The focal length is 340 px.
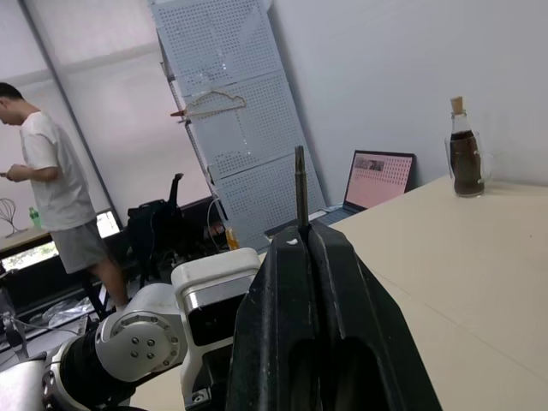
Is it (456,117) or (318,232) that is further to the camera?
(456,117)

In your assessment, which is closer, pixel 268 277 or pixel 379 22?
pixel 268 277

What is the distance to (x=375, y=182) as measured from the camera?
3.573ft

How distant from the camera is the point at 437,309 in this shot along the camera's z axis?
1.384 feet

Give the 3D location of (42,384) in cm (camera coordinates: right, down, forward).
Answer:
(-19.4, 15.2, 28.5)

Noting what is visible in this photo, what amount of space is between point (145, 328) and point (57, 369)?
99 mm

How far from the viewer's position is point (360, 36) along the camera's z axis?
0.97 meters

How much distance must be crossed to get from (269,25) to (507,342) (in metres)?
1.45

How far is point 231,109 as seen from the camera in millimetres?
1473

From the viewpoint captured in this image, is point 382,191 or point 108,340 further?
point 382,191

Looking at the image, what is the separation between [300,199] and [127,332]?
213 mm

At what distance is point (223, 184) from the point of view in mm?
1536

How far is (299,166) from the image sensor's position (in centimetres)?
10.8

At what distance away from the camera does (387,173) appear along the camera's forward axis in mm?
1039

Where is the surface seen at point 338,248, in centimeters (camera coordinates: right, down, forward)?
(1.6, 1.0, 7.8)

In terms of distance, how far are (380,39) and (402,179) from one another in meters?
0.39

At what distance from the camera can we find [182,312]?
172 mm
